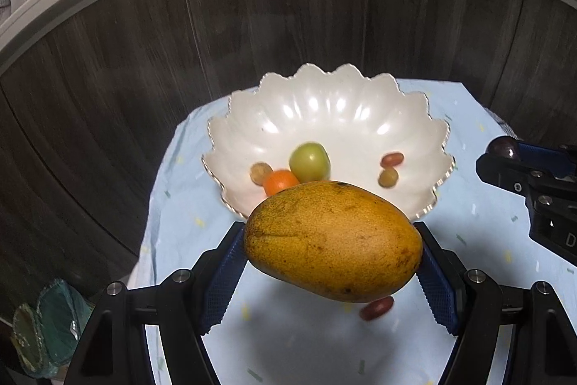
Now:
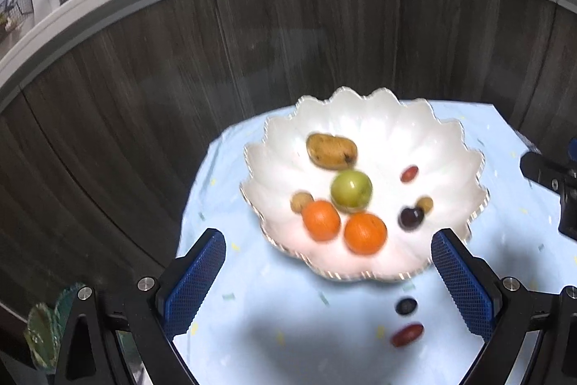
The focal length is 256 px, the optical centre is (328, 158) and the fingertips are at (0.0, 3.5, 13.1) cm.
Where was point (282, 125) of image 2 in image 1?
[246, 100]
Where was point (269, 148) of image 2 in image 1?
[232, 121]
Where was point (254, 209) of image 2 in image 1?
[216, 181]
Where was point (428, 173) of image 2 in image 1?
[393, 145]
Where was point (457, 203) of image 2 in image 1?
[422, 172]
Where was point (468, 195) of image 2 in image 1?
[433, 163]
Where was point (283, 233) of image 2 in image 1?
[245, 203]
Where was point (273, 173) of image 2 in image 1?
[235, 146]
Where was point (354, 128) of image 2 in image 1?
[318, 102]
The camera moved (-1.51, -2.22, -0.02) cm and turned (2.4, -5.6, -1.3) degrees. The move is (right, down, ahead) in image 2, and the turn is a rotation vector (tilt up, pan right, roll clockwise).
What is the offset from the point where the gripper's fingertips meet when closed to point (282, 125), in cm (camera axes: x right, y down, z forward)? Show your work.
Same point in image 1: (246, 100)
Lens distortion: too large to triangulate
Estimated depth ≈ 34.6 cm
Right of the camera = (x - centre x) · depth / focal length = (282 - 328) · 34.6 / 256 = -6.2 cm
Down from the camera = (y - centre y) · depth / focal length = (125 - 158) · 34.6 / 256 = -4.5 cm
From the fingertips = (right, down, depth) - fingertips = (-6.2, -4.5, 34.6) - (0.0, 3.5, 13.1) = (-6.2, -8.0, 21.5) cm
If I closed now, would that point be between the fingertips? no
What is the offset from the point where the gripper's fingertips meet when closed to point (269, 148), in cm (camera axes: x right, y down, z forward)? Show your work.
Same point in image 1: (232, 121)
Lens distortion: too large to triangulate
Estimated depth ≈ 32.4 cm
Right of the camera = (x - centre x) · depth / focal length = (269 - 328) · 32.4 / 256 = -7.5 cm
Down from the camera = (y - centre y) · depth / focal length = (148 - 158) · 32.4 / 256 = -1.3 cm
From the fingertips = (right, down, depth) - fingertips = (-7.5, -1.3, 32.4) - (0.0, 3.5, 13.1) = (-7.5, -4.8, 19.3) cm
If I closed now, would that point be between the fingertips? no
